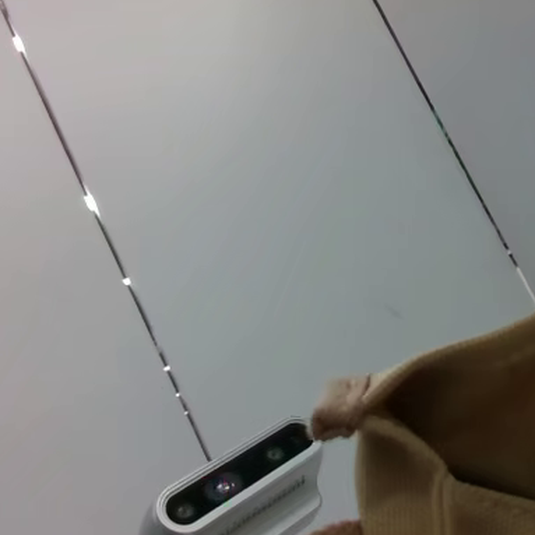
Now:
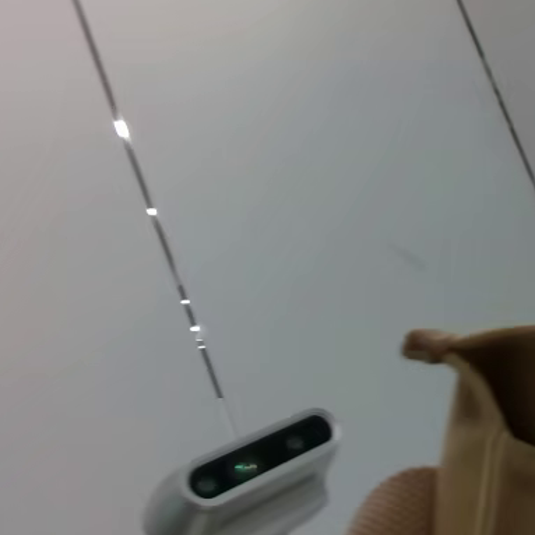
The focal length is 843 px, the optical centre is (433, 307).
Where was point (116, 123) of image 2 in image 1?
[86, 198]
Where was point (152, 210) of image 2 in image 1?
[127, 280]
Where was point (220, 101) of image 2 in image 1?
[187, 171]
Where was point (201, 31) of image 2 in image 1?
[165, 106]
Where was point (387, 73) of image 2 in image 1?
[347, 133]
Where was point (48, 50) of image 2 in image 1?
[17, 134]
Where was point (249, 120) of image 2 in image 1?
[217, 187]
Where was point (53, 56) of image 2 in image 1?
[22, 139]
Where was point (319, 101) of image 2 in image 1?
[283, 164]
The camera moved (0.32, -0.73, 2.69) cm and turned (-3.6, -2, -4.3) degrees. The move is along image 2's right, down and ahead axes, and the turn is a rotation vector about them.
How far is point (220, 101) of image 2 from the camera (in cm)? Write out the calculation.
In image 1: (187, 171)
Lens distortion: small
Corrected for the turn = (187, 171) rotated by (3.6, 2, 4.3) degrees = (229, 100)
Shift in x = 229 - 220 = 9 px, too small to triangulate
Depth ≈ 89.3 cm
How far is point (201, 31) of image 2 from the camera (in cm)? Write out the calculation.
In image 1: (165, 106)
Lens distortion: small
Corrected for the turn = (165, 106) rotated by (3.6, 2, 4.3) degrees = (210, 33)
Shift in x = 210 - 201 = 9 px, too small to triangulate
Depth ≈ 91.0 cm
